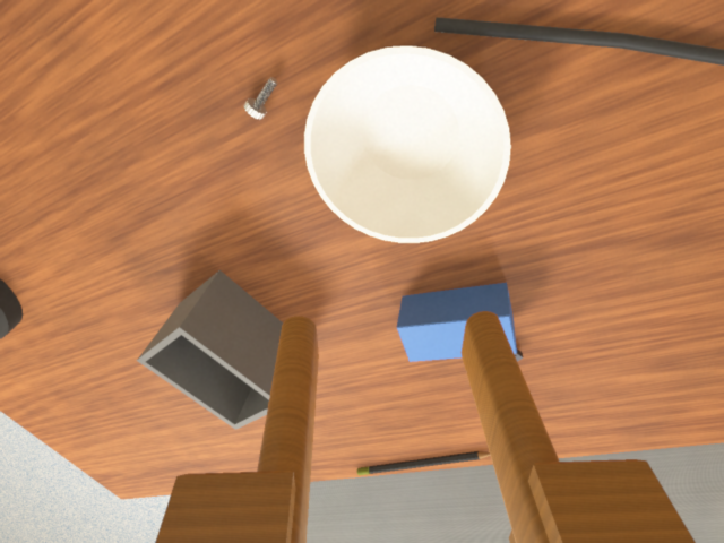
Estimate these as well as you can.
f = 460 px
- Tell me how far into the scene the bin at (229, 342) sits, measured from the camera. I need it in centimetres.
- 31.8 centimetres
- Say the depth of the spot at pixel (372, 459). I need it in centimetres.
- 46.3 centimetres
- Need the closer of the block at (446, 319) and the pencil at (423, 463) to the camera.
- the block
